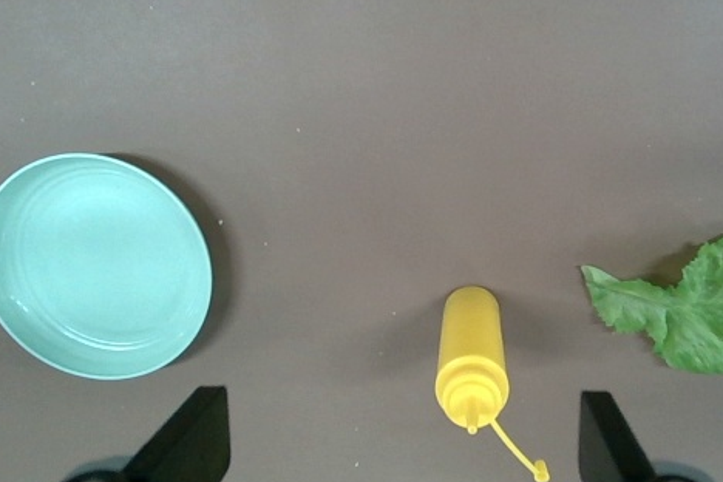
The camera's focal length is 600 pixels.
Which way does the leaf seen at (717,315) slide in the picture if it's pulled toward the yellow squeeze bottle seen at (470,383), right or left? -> left
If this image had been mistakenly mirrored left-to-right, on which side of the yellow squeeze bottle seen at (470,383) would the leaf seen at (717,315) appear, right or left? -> left
